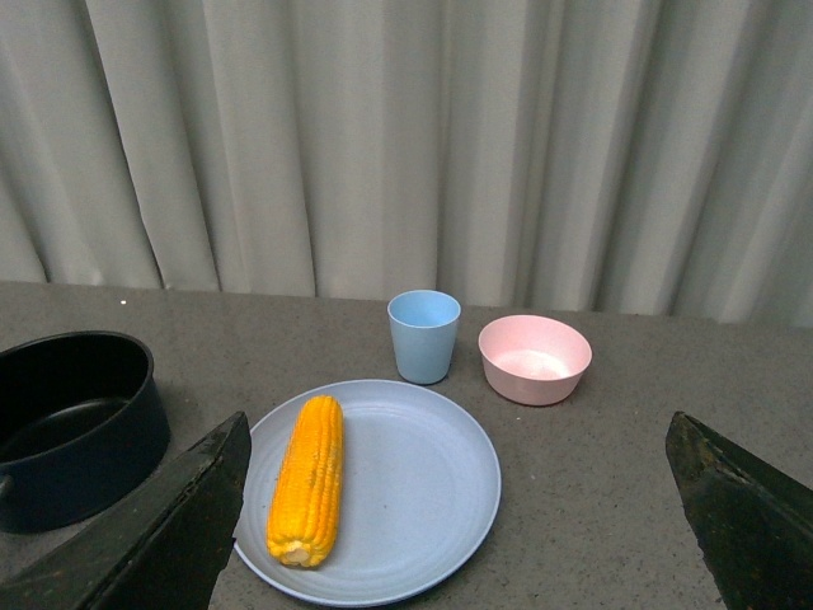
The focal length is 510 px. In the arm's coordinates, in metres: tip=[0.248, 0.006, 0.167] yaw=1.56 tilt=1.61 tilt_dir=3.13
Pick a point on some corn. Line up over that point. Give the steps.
Corn: pixel (302, 515)
Going straight down, the gripper lands: below the image
Gap right in the image ≈ -0.087 m
Gap up in the image ≈ 0.169 m
Image right, in the arm's axes = (cos(yaw), sin(yaw)) = (cos(1.56), sin(1.56)) = (0.011, 1.000)
Image up, in the arm's axes = (-sin(yaw), cos(yaw)) = (-1.000, 0.011)
Move = gap right * image right + gap up * image up = -0.087 * (0.011, 1.000) + 0.169 * (-1.000, 0.011) = (-0.170, -0.085) m
New position = tip + move = (0.248, 0.006) + (-0.170, -0.085) = (0.078, -0.079) m
Distance to move = sqrt((-0.170)^2 + (-0.085)^2) = 0.190 m
Lined up to begin with (within 0.02 m)? 0.190 >= 0.02, so no
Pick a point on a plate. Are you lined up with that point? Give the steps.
Plate: pixel (422, 464)
Going straight down, the gripper lands: below the image
Gap right in the image ≈ -0.001 m
Gap up in the image ≈ 0.260 m
Image right, in the arm's axes = (cos(yaw), sin(yaw)) = (cos(1.56), sin(1.56)) = (0.011, 1.000)
Image up, in the arm's axes = (-sin(yaw), cos(yaw)) = (-1.000, 0.011)
Move = gap right * image right + gap up * image up = -0.001 * (0.011, 1.000) + 0.260 * (-1.000, 0.011) = (-0.260, 0.002) m
New position = tip + move = (0.248, 0.006) + (-0.260, 0.002) = (-0.012, 0.008) m
Distance to move = sqrt((-0.260)^2 + 0.002^2) = 0.260 m
Lined up (within 0.02 m)? 0.260 >= 0.02, so no
